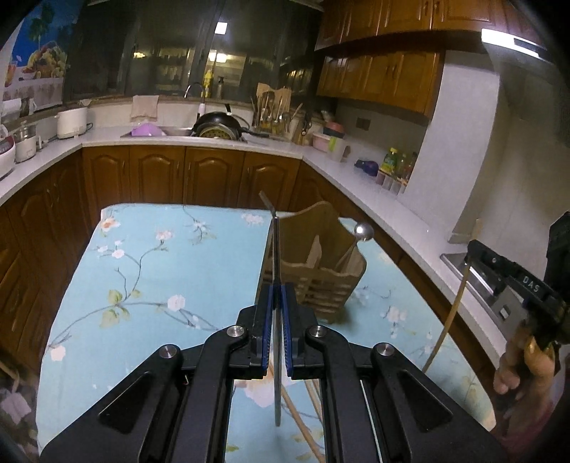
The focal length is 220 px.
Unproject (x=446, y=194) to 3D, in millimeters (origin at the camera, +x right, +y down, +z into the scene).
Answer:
(726, -165, 708)

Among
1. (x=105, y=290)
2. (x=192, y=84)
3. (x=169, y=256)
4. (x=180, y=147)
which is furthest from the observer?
(x=192, y=84)

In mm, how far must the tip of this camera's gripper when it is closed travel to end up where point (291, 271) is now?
170

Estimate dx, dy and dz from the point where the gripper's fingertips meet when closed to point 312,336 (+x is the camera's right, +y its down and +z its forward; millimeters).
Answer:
(14, 1, -60)

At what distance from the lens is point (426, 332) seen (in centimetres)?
35.9

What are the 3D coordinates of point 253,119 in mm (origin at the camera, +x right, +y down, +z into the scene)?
(-154, -839, 1450)

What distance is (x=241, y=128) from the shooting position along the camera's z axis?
1.279 meters

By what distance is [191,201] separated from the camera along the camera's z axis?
1.300 meters

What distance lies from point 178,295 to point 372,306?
0.377m

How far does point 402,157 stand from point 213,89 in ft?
4.810

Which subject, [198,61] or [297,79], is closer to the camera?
[198,61]

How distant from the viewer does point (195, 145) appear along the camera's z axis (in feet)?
3.645

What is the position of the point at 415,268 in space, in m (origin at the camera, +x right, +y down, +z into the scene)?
(0.426, 0.103, 0.561)

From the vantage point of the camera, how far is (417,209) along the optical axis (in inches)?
34.16

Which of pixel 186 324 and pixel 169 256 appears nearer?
pixel 186 324

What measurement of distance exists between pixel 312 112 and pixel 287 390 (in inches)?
82.10

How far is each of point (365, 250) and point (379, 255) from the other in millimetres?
48

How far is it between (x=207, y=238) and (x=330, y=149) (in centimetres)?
117.5

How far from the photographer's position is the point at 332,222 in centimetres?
32.8

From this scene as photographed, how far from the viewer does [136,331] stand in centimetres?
25.5

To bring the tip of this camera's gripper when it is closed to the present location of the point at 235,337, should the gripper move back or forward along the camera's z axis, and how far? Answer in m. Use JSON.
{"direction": "back", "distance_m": 0.060}

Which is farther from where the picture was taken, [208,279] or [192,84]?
[192,84]

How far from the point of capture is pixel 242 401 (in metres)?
0.217

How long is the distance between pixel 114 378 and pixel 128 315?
0.360ft

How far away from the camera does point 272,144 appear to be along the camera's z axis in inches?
55.33

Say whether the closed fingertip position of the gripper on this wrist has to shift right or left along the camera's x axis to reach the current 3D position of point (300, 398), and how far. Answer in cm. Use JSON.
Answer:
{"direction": "right", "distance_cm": 3.6}

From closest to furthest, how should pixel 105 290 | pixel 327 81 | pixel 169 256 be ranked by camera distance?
pixel 105 290
pixel 169 256
pixel 327 81
